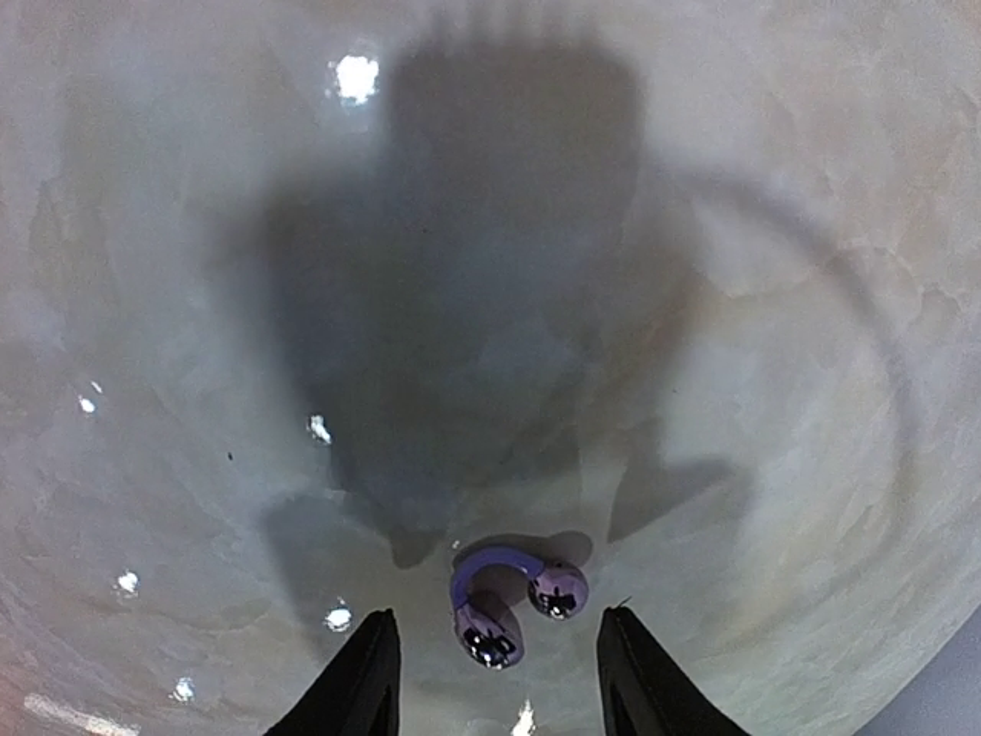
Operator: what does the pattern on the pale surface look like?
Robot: it has a mottled, marble-like pattern in soft greys and beiges.
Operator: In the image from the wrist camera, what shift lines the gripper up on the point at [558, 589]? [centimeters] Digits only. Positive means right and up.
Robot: (+1.3, +0.0)
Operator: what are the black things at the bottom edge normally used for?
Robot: they're gripper fingers, used for grasping and picking things up.
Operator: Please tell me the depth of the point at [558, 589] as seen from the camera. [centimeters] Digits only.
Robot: 10.4
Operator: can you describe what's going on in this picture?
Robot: a gripper's two black fingers reach in from the bottom over a pale, marbled, shiny surface. between them lies a small purple curved piece with a shiny rounded bulb at each end. a big blurry shadow covers the middle of the surface, and bright spots of light reflect off it, mostly on the left.
